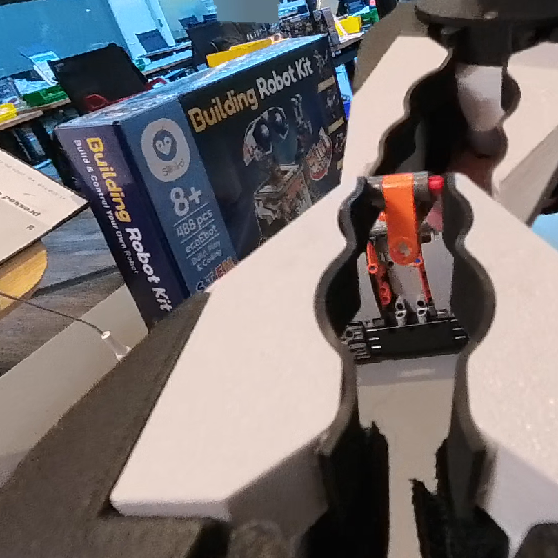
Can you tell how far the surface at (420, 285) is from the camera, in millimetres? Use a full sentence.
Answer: From where the picture was taken, the surface at (420, 285) is about 399 millimetres away.
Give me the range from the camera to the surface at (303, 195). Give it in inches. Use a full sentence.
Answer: From the viewpoint of this photo, the surface at (303, 195) is 22.7 inches away.
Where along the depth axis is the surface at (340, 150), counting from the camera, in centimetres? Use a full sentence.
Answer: Seen from the camera, the surface at (340, 150) lies at a depth of 63.6 centimetres.
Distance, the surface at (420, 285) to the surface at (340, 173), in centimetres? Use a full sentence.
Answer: The Euclidean distance from the surface at (420, 285) to the surface at (340, 173) measures 27.4 centimetres.
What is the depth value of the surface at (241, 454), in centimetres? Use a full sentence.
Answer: Seen from the camera, the surface at (241, 454) lies at a depth of 7.3 centimetres.
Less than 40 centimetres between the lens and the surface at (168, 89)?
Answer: no
